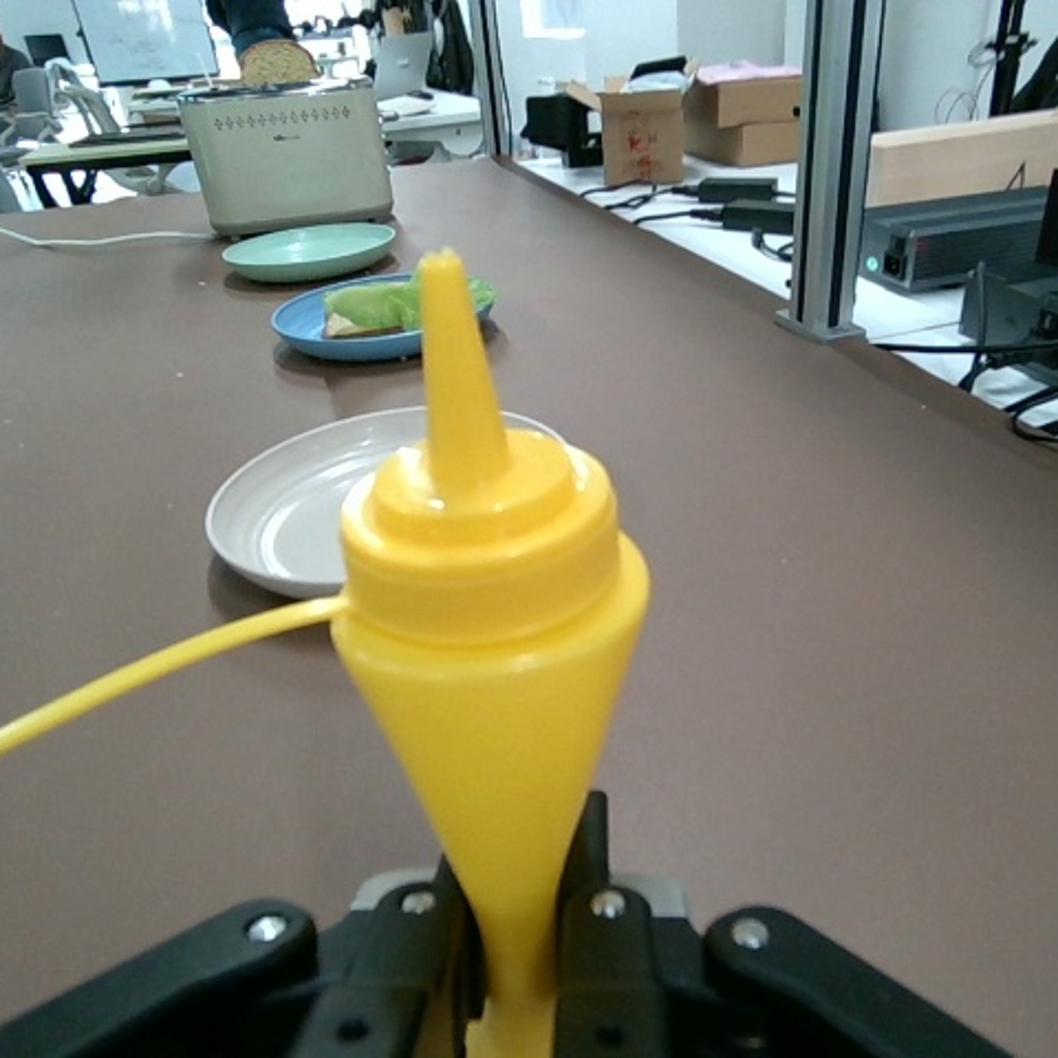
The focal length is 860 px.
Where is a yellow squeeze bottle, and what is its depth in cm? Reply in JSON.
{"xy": [486, 629], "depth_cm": 9.4}
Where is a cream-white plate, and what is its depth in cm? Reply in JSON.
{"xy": [274, 516], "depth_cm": 48.5}
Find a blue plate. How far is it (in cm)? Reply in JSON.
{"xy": [298, 320], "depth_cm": 77.0}
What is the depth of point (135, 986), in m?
0.099
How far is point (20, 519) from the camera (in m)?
0.513
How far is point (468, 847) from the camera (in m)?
0.110
